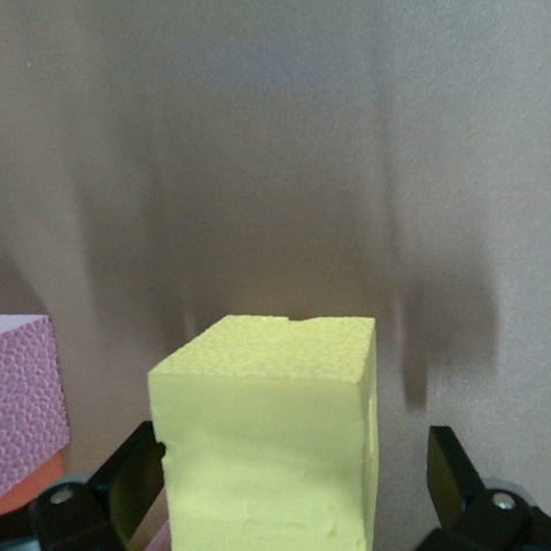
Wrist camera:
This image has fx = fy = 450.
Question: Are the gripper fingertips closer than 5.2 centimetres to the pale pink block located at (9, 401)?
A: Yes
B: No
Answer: B

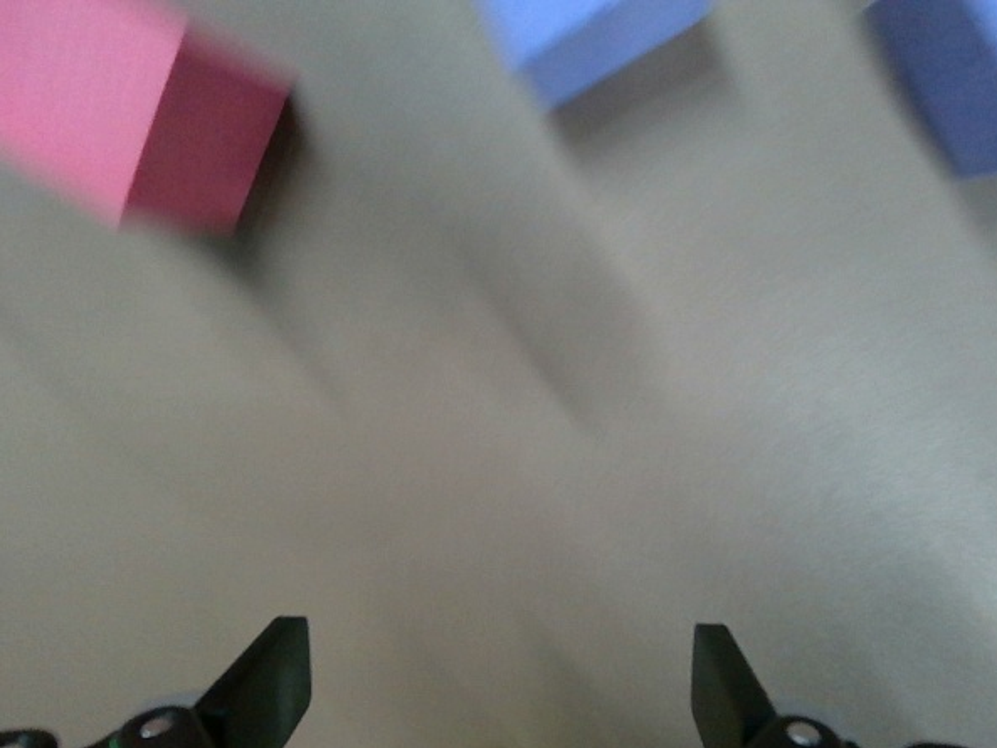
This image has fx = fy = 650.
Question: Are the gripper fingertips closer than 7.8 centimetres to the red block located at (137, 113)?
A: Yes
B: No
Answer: B

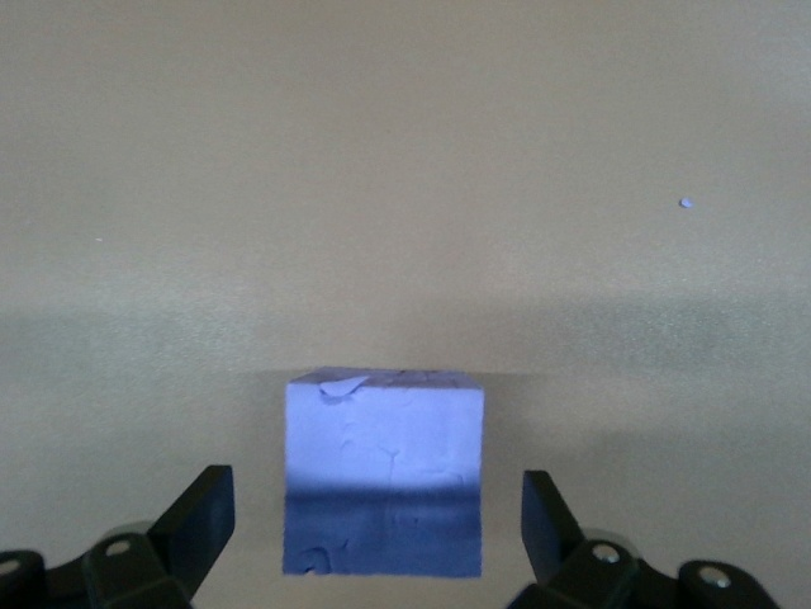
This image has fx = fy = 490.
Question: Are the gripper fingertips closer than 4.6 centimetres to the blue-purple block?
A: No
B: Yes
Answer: B

